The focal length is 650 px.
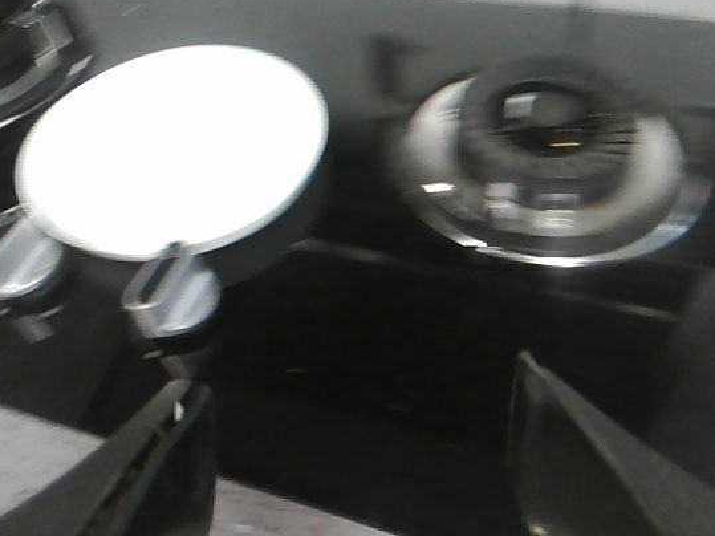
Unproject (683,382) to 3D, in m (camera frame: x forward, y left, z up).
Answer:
(0.306, -0.149, -0.052)

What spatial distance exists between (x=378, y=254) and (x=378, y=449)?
110mm

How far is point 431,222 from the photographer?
0.37m

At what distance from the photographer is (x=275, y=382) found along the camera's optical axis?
31.9cm

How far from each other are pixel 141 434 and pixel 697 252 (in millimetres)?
331

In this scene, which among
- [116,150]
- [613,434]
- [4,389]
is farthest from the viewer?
[116,150]

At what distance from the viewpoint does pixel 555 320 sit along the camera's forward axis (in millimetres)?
330

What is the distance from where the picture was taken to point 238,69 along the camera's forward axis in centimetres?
45.0

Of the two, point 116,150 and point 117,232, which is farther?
point 116,150

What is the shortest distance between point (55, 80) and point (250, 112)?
0.504 ft

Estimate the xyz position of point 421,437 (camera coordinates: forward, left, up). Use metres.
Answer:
(0.299, -0.029, -0.076)

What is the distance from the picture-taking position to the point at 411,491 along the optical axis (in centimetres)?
28.6

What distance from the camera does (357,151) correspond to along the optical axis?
1.349ft

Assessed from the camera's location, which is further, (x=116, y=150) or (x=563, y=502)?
(x=116, y=150)

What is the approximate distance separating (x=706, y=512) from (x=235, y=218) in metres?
0.31

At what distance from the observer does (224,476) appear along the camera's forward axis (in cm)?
29.7

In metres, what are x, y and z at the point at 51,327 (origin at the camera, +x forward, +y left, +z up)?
(0.348, 0.163, -0.031)

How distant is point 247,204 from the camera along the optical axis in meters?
0.37

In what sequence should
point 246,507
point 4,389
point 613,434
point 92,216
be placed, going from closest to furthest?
point 613,434, point 246,507, point 4,389, point 92,216

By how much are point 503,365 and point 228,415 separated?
0.436ft

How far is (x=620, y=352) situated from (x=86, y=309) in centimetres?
27.4

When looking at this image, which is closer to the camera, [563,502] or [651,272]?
[563,502]

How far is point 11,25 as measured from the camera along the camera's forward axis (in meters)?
0.46
